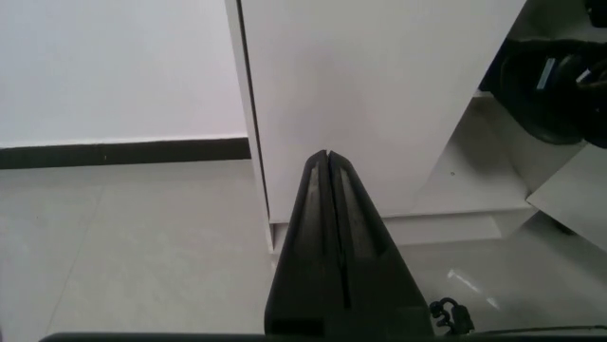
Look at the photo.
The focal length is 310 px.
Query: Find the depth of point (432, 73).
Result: Approx. 27.2 cm
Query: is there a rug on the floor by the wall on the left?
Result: No, just bare floor.
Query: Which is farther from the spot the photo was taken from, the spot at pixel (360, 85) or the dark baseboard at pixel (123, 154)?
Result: The dark baseboard
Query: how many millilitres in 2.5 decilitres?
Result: 2.5 decilitres is 250 millilitres.
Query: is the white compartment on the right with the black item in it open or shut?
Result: The compartment is open.
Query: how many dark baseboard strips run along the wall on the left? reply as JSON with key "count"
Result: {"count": 1}
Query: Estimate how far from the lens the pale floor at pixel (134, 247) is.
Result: Approx. 53.4 cm
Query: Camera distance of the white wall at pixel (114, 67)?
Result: Approx. 48.0 cm
